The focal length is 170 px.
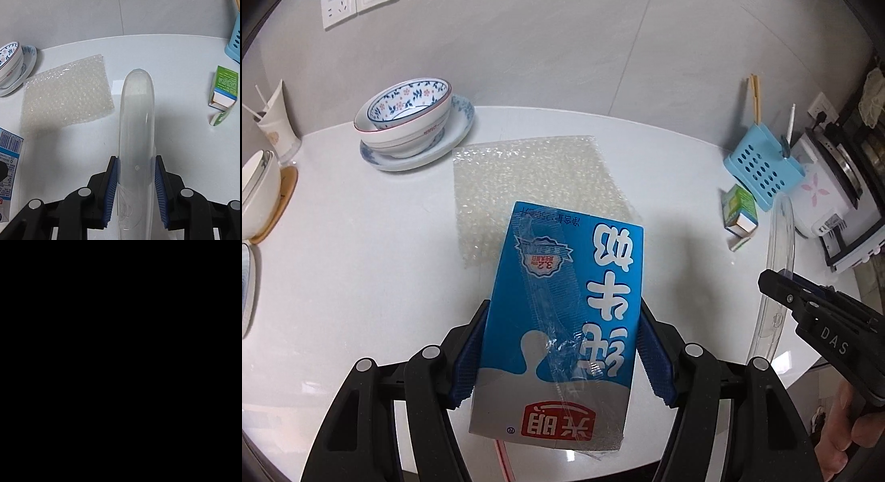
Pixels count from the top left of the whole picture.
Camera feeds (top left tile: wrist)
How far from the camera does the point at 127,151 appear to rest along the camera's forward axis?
127 millimetres

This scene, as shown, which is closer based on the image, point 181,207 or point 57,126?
point 181,207

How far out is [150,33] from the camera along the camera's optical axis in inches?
16.21

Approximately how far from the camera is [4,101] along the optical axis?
38.0cm

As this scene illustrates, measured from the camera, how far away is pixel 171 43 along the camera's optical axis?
15.22 inches

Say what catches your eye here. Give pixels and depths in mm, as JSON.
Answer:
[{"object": "small green carton", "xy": [225, 88], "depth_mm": 242}]

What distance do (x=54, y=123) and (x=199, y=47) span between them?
397 millimetres

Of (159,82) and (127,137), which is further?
(159,82)

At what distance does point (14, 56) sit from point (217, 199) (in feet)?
1.731

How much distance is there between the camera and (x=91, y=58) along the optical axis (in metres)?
0.384

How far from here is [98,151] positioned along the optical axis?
27.6 centimetres

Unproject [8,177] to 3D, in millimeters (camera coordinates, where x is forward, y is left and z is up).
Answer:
(143, 125, -62)

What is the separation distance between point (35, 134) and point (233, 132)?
0.392 m

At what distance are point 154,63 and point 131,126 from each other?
0.895ft

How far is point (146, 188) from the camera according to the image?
0.123 metres

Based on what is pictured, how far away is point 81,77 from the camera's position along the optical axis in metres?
0.357

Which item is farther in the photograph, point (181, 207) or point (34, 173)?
point (34, 173)

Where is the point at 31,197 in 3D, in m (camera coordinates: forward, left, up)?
(0.251, 0.168, -0.141)
